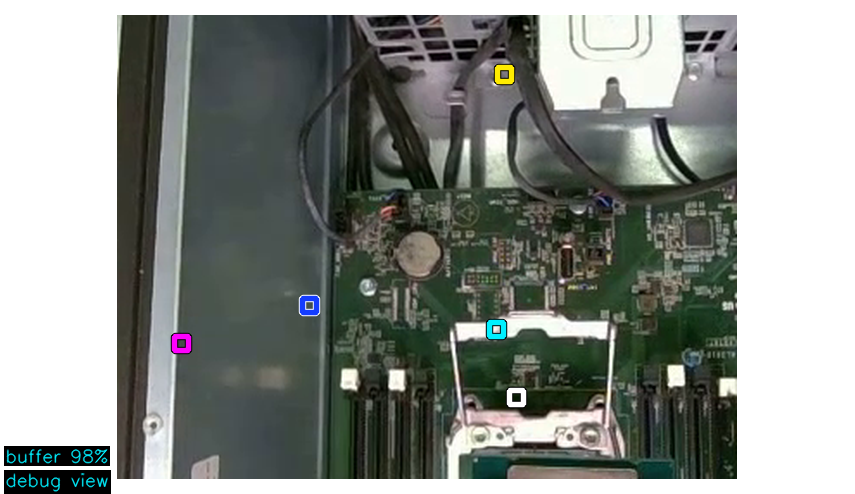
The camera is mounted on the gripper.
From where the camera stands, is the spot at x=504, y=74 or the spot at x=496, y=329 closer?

the spot at x=496, y=329

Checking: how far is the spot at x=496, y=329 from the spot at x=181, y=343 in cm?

approximately 12 centimeters

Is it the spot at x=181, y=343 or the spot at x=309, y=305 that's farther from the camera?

the spot at x=309, y=305

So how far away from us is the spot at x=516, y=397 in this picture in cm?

approximately 29 centimeters

